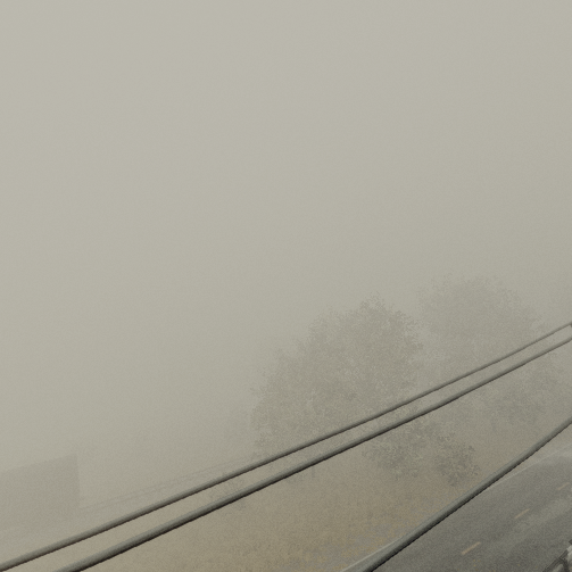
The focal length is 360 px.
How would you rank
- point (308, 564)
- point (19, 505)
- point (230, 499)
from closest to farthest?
point (230, 499)
point (308, 564)
point (19, 505)

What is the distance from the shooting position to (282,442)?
111 feet

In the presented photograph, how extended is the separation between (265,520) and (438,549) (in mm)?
12839

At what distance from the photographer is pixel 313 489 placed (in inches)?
1180

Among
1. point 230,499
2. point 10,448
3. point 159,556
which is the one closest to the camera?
point 230,499

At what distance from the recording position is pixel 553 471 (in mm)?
25851

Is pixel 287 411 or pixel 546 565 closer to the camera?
pixel 546 565

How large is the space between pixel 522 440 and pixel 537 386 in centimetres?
567

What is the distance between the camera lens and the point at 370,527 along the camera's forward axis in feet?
76.0

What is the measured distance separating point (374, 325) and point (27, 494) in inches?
1230

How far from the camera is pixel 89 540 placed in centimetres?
2795

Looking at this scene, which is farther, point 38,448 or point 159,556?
point 38,448

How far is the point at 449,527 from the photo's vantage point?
2111 centimetres

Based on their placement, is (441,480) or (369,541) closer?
(369,541)

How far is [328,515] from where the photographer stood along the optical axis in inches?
1013

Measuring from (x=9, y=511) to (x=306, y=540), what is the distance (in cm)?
2387
